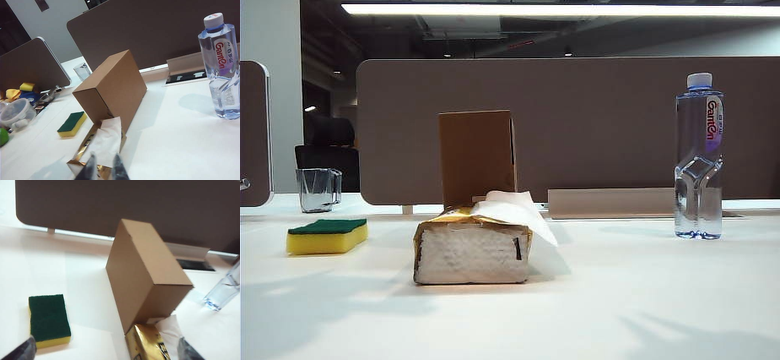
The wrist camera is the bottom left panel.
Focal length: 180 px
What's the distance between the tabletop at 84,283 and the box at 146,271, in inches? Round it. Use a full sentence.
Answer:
The segment joining the tabletop at 84,283 and the box at 146,271 has a length of 9 in.
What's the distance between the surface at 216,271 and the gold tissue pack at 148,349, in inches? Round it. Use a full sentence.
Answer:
The segment joining the surface at 216,271 and the gold tissue pack at 148,349 has a length of 24 in.
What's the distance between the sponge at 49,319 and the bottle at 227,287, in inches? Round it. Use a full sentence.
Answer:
The segment joining the sponge at 49,319 and the bottle at 227,287 has a length of 20 in.
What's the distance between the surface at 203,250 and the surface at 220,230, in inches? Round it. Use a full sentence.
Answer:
The segment joining the surface at 203,250 and the surface at 220,230 has a length of 4 in.
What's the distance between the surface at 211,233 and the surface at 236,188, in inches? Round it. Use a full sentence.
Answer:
The segment joining the surface at 211,233 and the surface at 236,188 has a length of 8 in.
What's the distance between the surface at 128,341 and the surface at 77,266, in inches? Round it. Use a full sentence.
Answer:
The segment joining the surface at 128,341 and the surface at 77,266 has a length of 10 in.
